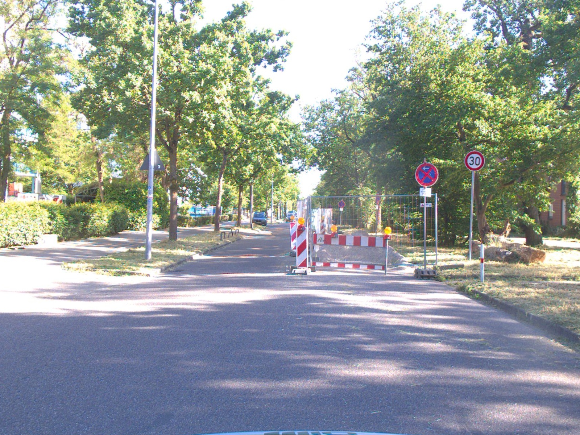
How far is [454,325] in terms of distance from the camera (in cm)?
848

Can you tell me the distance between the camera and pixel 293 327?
7.85 meters

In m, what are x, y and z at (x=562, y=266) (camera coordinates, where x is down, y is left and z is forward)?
(1.33, -7.79, 16.87)

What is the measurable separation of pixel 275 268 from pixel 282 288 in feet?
14.8

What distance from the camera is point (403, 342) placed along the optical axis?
7.23 m

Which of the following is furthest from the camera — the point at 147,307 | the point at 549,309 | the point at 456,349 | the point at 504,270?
the point at 504,270

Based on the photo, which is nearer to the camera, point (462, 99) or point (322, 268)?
point (322, 268)

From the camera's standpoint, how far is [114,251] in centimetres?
2167

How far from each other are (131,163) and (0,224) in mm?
20758

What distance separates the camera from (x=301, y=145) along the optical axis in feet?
164

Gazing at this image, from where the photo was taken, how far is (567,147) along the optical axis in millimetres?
21822

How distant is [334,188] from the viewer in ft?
225

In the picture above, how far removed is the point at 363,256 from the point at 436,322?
12.2 metres

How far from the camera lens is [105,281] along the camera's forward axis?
13760mm

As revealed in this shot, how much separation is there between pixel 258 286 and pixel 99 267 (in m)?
5.22

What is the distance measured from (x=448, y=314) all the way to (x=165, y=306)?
4.71m

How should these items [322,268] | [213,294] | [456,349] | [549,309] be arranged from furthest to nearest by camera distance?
[322,268] > [213,294] > [549,309] > [456,349]

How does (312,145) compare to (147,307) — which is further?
(312,145)

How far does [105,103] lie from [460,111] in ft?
49.0

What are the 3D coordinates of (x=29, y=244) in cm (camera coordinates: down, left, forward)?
(102, 1018, 2268)

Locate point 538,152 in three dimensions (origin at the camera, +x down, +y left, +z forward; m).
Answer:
(-2.44, -9.78, 23.23)

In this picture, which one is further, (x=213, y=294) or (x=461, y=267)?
(x=461, y=267)

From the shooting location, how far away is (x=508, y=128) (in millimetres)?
22709
